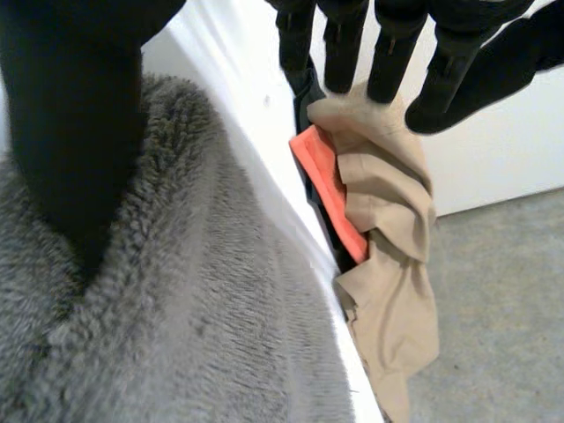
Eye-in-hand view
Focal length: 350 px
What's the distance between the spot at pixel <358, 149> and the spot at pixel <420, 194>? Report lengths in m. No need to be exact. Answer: around 0.10 metres
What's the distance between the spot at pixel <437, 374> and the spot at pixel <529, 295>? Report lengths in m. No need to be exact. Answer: around 0.23 metres
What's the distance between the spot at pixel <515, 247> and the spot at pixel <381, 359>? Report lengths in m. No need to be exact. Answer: around 0.46 metres
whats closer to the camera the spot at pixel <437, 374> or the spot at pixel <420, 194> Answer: the spot at pixel <420, 194>
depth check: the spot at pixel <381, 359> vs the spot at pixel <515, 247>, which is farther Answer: the spot at pixel <515, 247>
